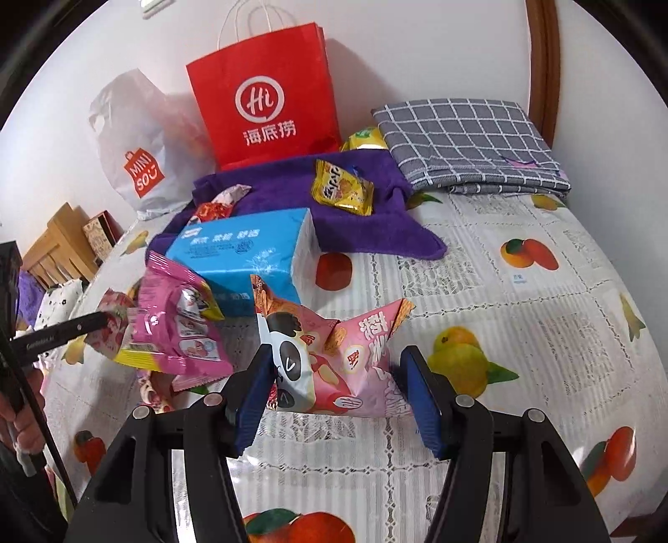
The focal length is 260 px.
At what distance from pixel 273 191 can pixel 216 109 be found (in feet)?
0.63

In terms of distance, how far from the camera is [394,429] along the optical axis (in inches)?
5.79

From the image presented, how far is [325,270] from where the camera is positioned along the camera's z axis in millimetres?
257

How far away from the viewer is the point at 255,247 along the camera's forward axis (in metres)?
0.20

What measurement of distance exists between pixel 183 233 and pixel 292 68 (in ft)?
0.96

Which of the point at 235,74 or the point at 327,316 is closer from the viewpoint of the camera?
the point at 327,316

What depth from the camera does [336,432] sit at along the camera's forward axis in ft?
0.50

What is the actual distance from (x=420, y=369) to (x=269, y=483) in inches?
5.30

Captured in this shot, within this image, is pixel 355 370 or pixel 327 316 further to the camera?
pixel 327 316

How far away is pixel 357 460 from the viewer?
0.14m

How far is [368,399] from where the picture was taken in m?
0.10

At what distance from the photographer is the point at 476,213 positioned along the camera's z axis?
29.1 cm

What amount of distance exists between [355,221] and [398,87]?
372mm

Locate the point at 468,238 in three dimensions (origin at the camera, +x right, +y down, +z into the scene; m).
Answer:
(0.146, -0.052, 0.262)

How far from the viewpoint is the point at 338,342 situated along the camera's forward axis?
11.2cm

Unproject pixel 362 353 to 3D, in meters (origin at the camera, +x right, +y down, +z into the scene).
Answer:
(0.010, 0.029, 0.103)

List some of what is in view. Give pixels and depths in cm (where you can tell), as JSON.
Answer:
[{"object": "blue tissue pack", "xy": [242, 251], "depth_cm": 20.1}, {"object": "purple towel", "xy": [376, 209]}, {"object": "folded grey checked cloth", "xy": [468, 142], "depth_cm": 35.4}, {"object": "yellow packet", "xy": [342, 188], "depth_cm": 29.7}, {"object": "pink panda packet", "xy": [334, 355], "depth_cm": 10.7}]

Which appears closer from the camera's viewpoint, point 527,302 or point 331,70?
point 527,302
